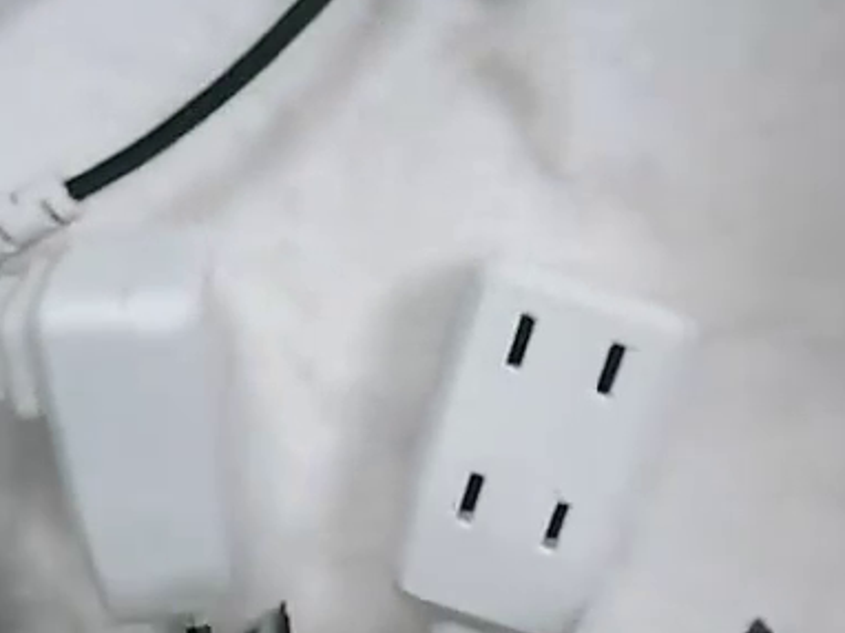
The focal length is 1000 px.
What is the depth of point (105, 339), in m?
0.118
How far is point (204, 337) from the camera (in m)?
0.120
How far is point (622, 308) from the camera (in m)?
0.129
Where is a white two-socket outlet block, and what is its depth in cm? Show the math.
Location: (538, 459)
Opposite edges: (473, 620), (591, 294)
Size in the image = √((591 - 473)² + (620 - 294)²) = 347 px
Physical size ≈ 4.9 cm
Distance from the camera = focal length × physical size / size in the image = 1000 × 4.9 / 347 = 14.1 cm
